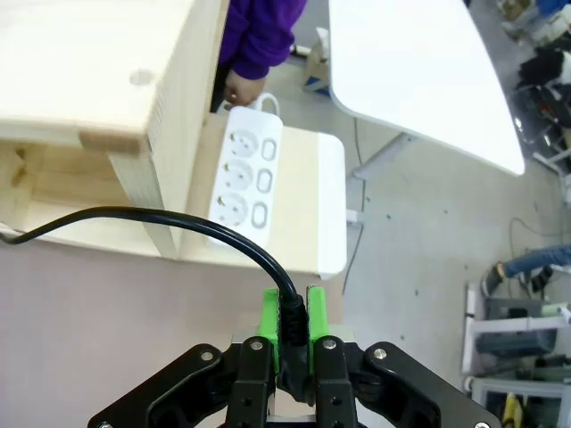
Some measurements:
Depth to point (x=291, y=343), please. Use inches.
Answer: I'd estimate 5.1 inches.
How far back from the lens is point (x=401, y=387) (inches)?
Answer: The depth is 3.4 inches.
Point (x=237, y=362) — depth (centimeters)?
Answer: Somewhere near 10.0 centimeters.
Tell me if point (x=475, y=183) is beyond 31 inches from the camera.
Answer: Yes.
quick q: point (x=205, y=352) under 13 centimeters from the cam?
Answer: Yes.
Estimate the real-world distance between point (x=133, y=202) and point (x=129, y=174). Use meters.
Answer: Estimated: 0.038 meters.
